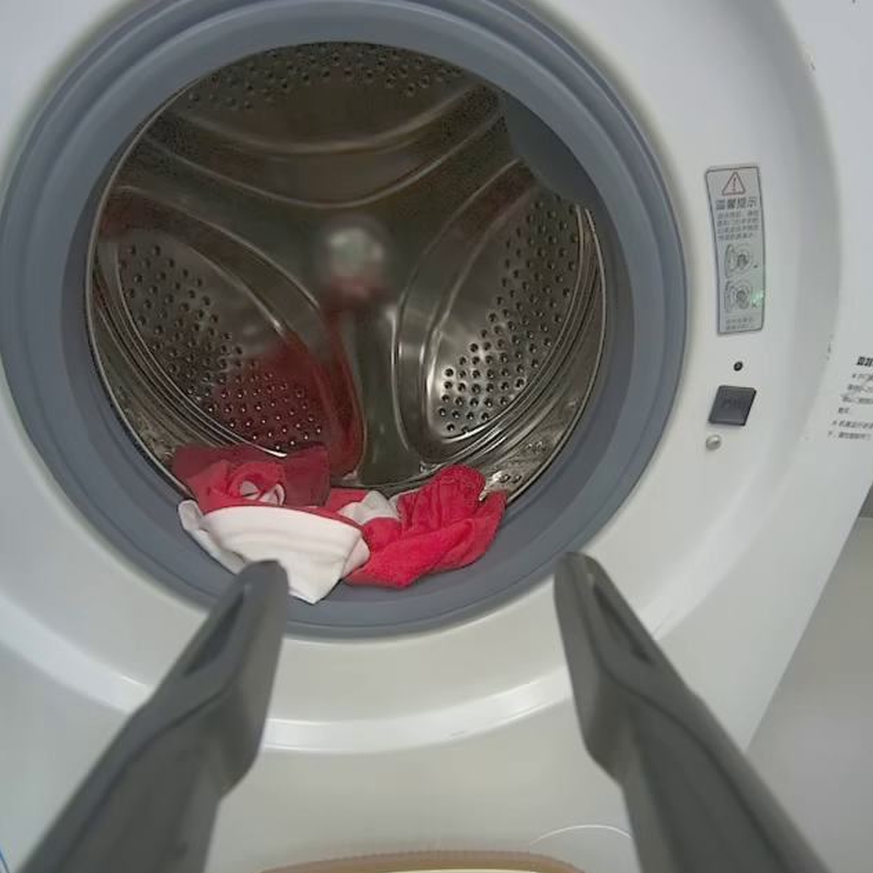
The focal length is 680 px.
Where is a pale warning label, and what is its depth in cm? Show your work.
Position in the image: (733, 182)
Edge pixels: (732, 167), (745, 331)
Apparent size = √((745 - 732)² + (331 - 167)²) = 165 px
Real size ≈ 7.7 cm
Distance = focal length · real size / apparent size = 680 · 7.7 / 165 = 31.7 cm
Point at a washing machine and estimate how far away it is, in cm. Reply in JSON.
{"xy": [635, 244], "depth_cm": 30.5}
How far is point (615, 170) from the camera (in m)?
0.287
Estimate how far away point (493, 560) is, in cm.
39.4
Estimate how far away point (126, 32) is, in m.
0.251
